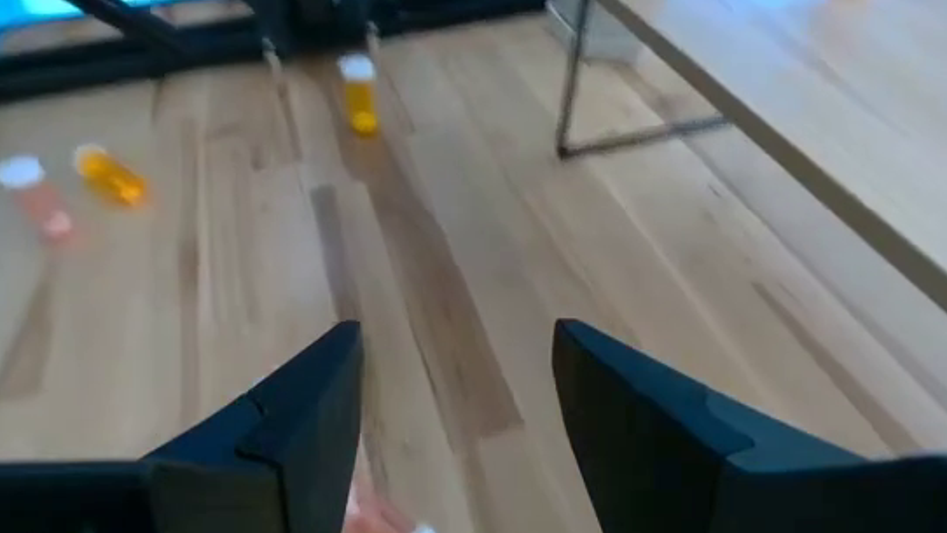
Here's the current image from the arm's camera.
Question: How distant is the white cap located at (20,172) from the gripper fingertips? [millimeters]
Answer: around 401 mm

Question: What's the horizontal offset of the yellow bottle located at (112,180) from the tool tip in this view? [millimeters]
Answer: left 252 mm

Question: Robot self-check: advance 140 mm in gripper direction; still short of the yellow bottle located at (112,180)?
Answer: yes

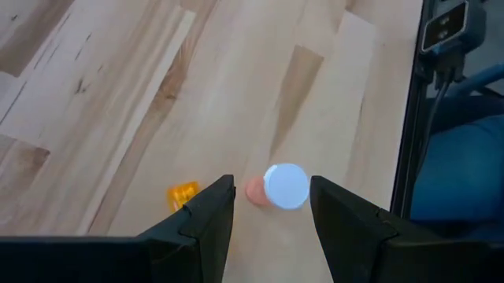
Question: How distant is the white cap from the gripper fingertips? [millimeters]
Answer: around 26 mm

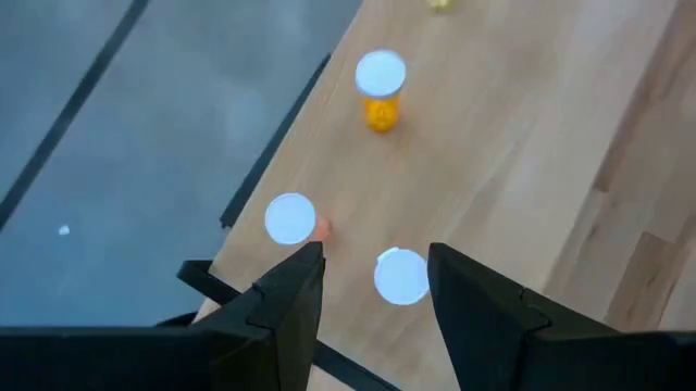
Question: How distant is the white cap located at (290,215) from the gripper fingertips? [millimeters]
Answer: around 78 mm

